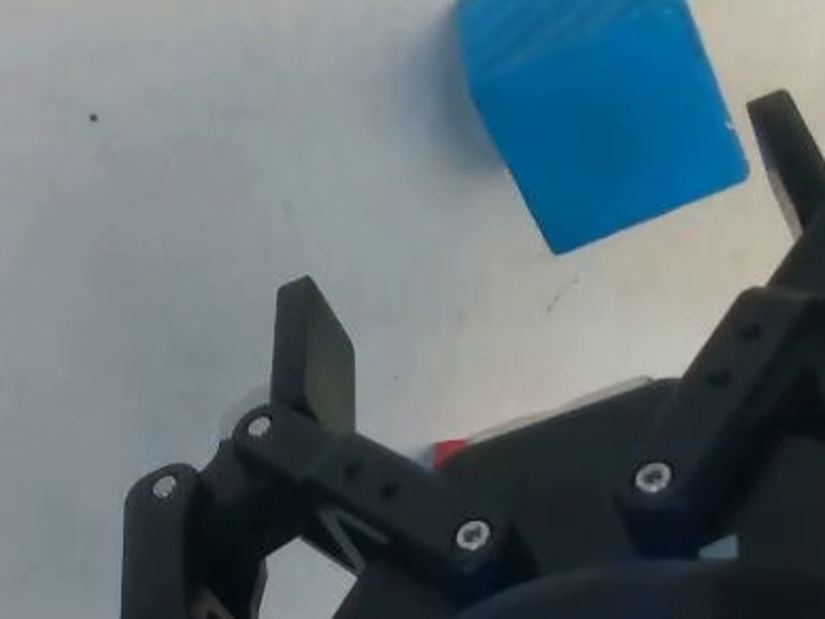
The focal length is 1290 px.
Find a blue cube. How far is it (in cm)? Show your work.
Pixel: (600, 79)
Edges: (487, 128), (700, 42)
Apparent size = sqrt((700 - 487)**2 + (128 - 42)**2) = 230 px
Real size ~ 4.8 cm
Distance from the camera = focal length * real size / apparent size = 1290 * 4.8 / 230 = 26.9 cm
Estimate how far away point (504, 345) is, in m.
0.389
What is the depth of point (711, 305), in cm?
37.8
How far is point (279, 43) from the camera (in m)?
0.330
